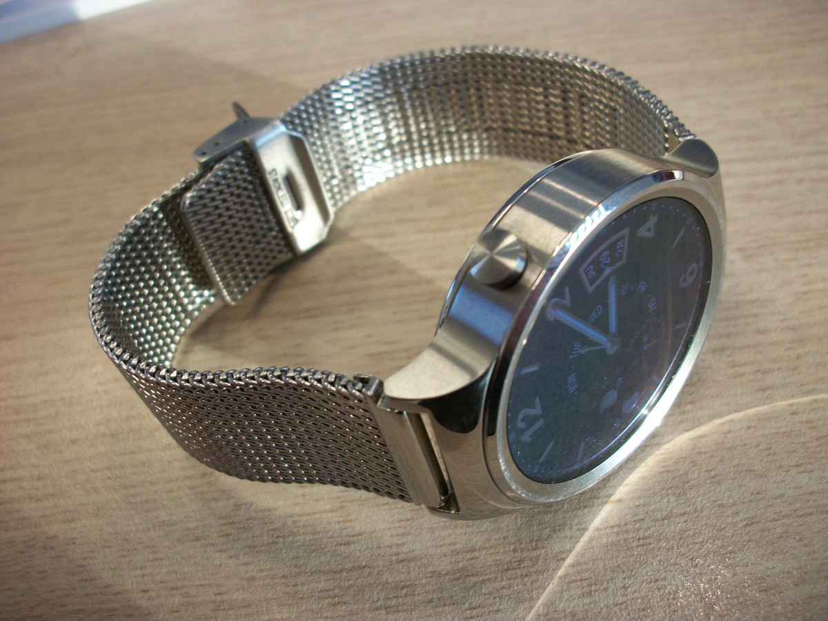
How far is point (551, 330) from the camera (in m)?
0.092
